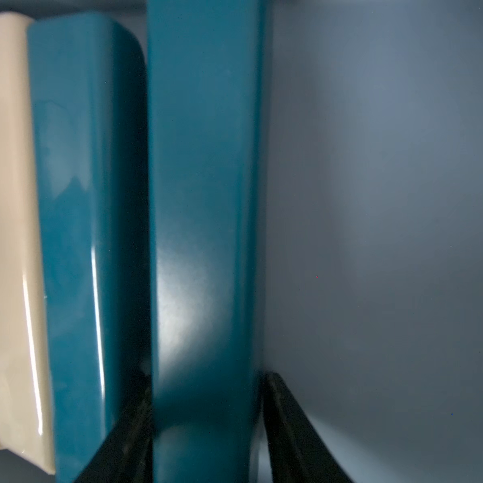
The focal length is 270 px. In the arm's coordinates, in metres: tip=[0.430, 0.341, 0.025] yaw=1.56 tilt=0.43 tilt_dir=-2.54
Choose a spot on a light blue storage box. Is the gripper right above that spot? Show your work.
Light blue storage box: at (427, 209)
Spot straight below the gripper: (220, 394)
Error right in the image ≈ 0.059 m
Error up in the image ≈ 0.061 m
Image right, in the arm's axes = (cos(yaw), sin(yaw)) = (cos(1.56), sin(1.56)) = (0.011, 1.000)
Image up, in the arm's axes = (-sin(yaw), cos(yaw)) = (-1.000, 0.011)
Move = error right · image right + error up · image up = 0.059 · (0.011, 1.000) + 0.061 · (-1.000, 0.011) = (-0.060, 0.060) m
Goal = tip + move = (0.430, 0.341) + (-0.060, 0.060) = (0.370, 0.401) m
Length of the move = √((-0.060)² + 0.060²) = 0.085 m
Lined up (within 0.02 m)? 0.085 ≥ 0.02, so no
